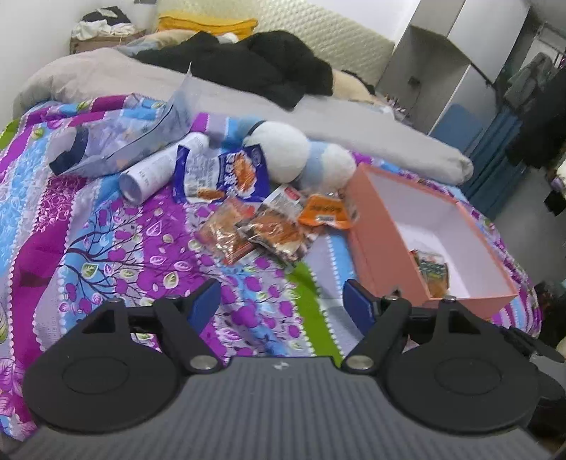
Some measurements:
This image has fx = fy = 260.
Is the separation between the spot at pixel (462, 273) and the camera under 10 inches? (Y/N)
N.
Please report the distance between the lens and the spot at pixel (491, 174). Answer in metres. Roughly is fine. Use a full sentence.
The camera is separated from the spot at pixel (491, 174) by 1.91 metres.
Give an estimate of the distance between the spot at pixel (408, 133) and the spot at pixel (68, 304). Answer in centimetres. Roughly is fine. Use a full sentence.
The 3D distance between the spot at pixel (408, 133) and the spot at pixel (68, 304) comes to 124 centimetres.
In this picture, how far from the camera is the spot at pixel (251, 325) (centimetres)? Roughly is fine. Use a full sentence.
The estimated depth of the spot at pixel (251, 325) from the camera is 29 centimetres.
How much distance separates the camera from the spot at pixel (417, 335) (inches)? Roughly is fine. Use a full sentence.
The estimated depth of the spot at pixel (417, 335) from the camera is 4 inches.
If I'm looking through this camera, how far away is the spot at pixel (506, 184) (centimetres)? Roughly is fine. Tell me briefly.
The spot at pixel (506, 184) sits 178 centimetres from the camera.
